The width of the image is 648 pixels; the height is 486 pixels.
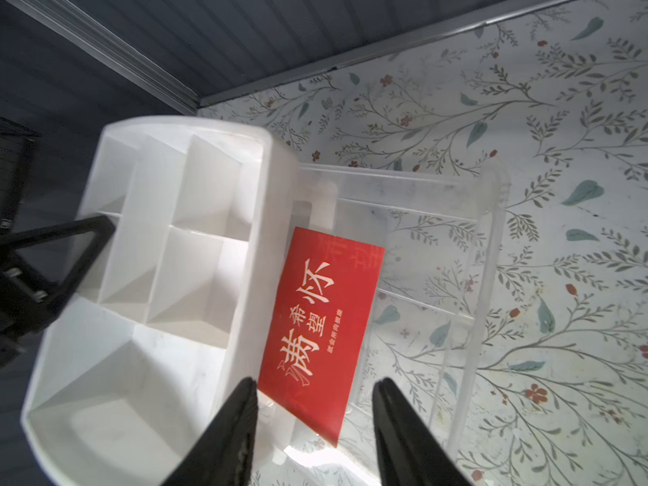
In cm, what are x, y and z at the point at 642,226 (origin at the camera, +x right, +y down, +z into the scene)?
(27.7, -1.4, 24.2)

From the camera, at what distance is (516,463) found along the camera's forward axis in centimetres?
25.8

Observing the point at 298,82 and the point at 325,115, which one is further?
the point at 298,82

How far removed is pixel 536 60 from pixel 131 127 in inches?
16.25

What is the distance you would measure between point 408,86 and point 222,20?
1.082ft

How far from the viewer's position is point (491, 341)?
0.930 feet

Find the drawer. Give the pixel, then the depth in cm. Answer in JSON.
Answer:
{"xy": [484, 261], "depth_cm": 29.9}

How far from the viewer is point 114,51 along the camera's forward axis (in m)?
0.55

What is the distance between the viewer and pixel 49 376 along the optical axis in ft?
0.70

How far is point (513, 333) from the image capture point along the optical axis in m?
0.28

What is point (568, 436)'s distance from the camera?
24.4 centimetres

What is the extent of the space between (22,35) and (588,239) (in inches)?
34.23

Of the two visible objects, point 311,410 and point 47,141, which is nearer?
point 311,410

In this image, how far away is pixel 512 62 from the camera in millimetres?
317

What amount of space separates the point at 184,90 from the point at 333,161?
0.49 meters

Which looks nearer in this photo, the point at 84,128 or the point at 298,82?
the point at 298,82

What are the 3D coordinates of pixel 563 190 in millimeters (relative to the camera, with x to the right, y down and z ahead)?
(238, -49, 274)

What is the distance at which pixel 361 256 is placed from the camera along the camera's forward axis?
20.7 centimetres

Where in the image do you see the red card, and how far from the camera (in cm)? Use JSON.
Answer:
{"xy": [320, 319], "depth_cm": 21.9}
